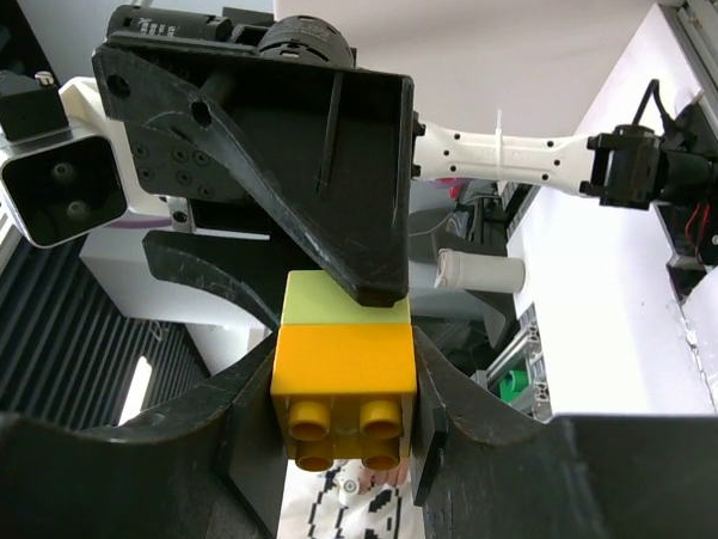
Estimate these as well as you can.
Query: The spot at 301,391 is how far from the camera?
A. 26.7 cm
B. 10.7 cm
C. 16.9 cm
D. 6.8 cm
Result: B. 10.7 cm
Query: Taking the spot at 44,509 as the closer one, how much farther is the spot at 20,294?
A. 241.3 cm
B. 143.5 cm
C. 85.3 cm
Result: A. 241.3 cm
Query: Given the spot at 247,105 and the spot at 449,305, return the one farther from the camera.
A. the spot at 449,305
B. the spot at 247,105
Result: A. the spot at 449,305
